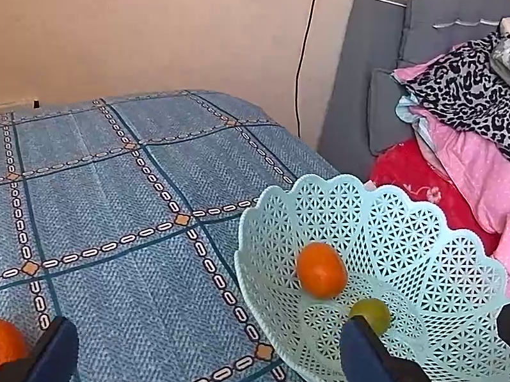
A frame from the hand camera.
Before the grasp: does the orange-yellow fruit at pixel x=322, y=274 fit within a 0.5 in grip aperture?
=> No
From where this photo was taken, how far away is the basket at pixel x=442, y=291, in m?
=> 0.275
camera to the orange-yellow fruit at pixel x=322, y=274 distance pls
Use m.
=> 0.259
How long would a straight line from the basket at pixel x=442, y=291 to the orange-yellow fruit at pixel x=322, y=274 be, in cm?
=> 11.6
